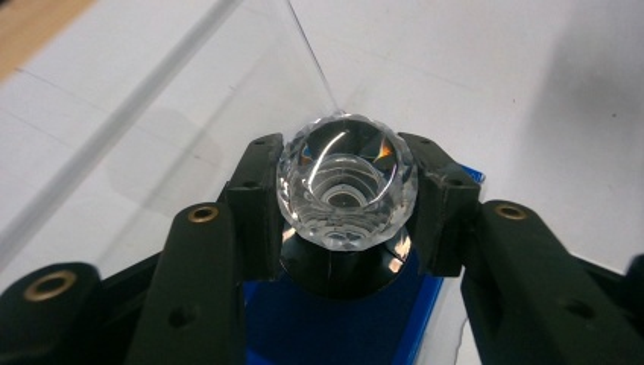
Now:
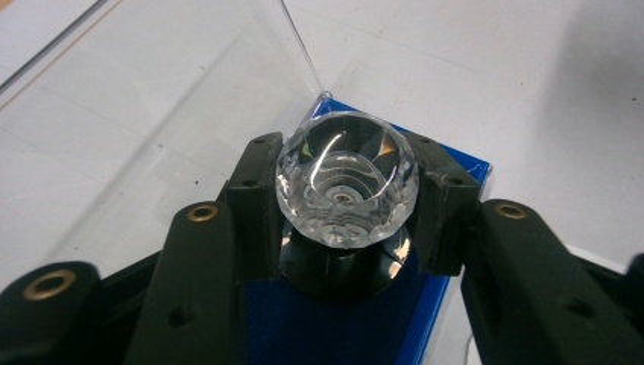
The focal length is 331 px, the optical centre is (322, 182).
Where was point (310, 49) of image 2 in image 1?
[325, 70]
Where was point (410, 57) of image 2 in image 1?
[415, 76]
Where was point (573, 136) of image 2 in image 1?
[560, 148]
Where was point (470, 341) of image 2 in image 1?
[464, 325]
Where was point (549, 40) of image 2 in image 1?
[540, 61]
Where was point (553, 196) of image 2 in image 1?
[540, 202]
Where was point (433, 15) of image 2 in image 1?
[436, 38]
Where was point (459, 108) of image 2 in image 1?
[458, 123]
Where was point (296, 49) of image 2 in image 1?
[313, 70]
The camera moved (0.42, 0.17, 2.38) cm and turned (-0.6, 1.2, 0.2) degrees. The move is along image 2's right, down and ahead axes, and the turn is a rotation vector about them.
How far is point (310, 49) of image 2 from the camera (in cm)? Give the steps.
Match in image 1: (325, 70)
Lens distortion: small
Corrected for the turn = (325, 70) rotated by (0.6, -1.2, -0.2) degrees = (318, 66)
Shift in y = 66 - 49 = 17 px
Pixels from centre = 66 - 182 = -116 px
Depth = (focal length * move down - pixels from centre * move ahead) / shift = (331 * 0.17 - (-116) * 2.38) / 17 = (56.27 - (-276.08)) / 17 = 332.35 / 17 = 19.6 cm
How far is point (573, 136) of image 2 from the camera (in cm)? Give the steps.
Match in image 1: (560, 148)
Lens distortion: small
Corrected for the turn = (560, 148) rotated by (0.6, -1.2, -0.2) degrees = (550, 144)
Shift in x = 550 - 573 = -23 px
Pixels from centre = 550 - 322 = 228 px
Depth = (focal length * move right - pixels from centre * move ahead) / shift = (331 * 0.42 - 228 * 2.38) / (-23) = (139.02 - 542.64) / (-23) = -403.62 / (-23) = 17.5 cm
